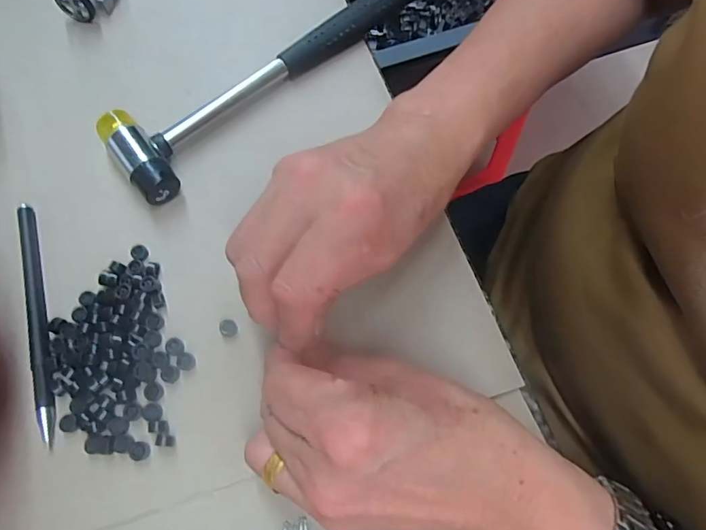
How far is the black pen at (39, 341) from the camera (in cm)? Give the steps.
Edge pixels: (27, 205), (48, 448)
True span parallel to the image plane: about 13.5 cm
Apparent span = sqrt((48 - 27)^2 + (448 - 205)^2) = 244 px
Focal length: about 480 px
Distance from the camera = focal length * true span / apparent span = 480 * 13.5 / 244 = 26.6 cm
